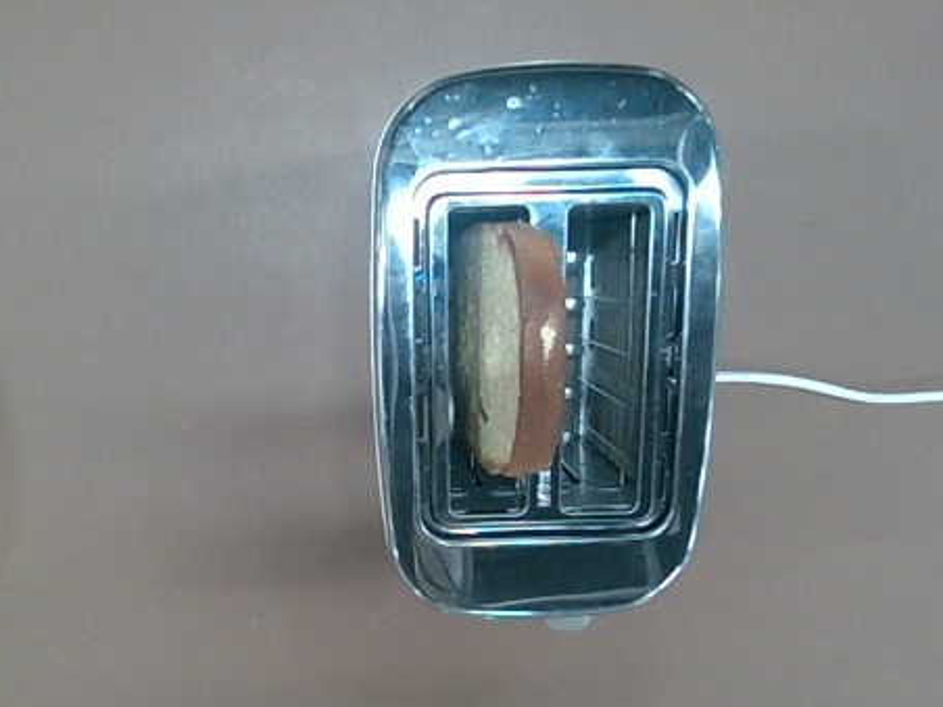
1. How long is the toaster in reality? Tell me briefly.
It's about 24.6 cm long.
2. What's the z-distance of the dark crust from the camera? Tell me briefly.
Roughly 30.7 cm from the viewpoint.
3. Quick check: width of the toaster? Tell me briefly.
Around 15.3 cm across.
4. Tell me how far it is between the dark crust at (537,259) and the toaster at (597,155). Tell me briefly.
That's roughly 6.8 cm.
